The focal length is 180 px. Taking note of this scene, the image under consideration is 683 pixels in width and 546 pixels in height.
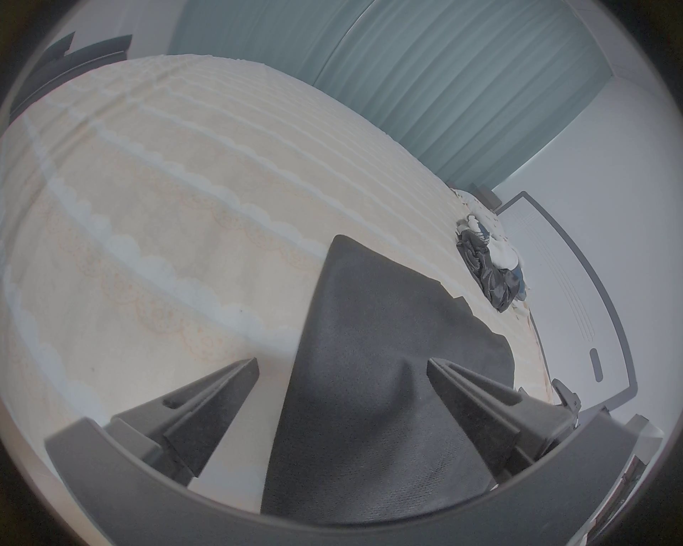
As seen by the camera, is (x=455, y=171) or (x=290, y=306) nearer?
(x=290, y=306)

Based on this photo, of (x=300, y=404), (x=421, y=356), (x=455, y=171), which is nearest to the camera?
(x=300, y=404)

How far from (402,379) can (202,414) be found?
0.357ft

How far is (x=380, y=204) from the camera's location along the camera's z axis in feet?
0.86

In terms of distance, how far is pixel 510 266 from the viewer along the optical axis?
389mm

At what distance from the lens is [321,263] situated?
0.466ft

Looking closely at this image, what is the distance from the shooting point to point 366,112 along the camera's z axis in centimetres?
109.2

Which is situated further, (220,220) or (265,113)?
(265,113)

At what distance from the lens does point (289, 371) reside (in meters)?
0.09

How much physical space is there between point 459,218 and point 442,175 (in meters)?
1.05

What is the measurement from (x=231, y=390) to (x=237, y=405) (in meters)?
0.01

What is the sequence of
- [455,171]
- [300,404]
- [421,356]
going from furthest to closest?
[455,171], [421,356], [300,404]

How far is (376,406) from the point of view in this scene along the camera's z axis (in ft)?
0.28

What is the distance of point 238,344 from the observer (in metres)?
0.08

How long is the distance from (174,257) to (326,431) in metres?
0.12

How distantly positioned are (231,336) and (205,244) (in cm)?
5.9

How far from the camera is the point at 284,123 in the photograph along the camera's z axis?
0.25 metres

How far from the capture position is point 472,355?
167mm

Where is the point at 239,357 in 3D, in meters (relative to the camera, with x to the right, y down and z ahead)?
(-0.050, 0.042, 0.080)

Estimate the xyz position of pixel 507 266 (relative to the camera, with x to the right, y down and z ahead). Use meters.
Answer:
(0.434, -0.017, 0.380)

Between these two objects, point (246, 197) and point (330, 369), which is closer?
point (330, 369)

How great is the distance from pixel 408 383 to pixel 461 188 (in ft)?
6.25

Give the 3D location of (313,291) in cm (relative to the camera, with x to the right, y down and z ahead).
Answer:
(-1.8, 1.2, 12.5)
